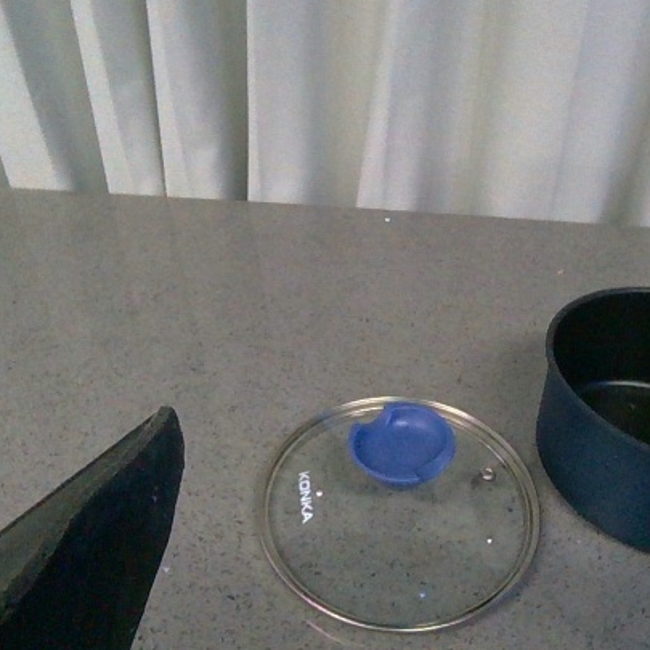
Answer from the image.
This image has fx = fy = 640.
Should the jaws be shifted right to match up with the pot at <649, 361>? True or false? true
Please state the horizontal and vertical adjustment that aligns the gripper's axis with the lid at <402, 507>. 0.8 cm to the right, then 23.0 cm down
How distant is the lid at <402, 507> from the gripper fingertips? 29.9 cm
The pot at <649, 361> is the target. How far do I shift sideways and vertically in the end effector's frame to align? 19.3 cm to the right, then 20.3 cm down
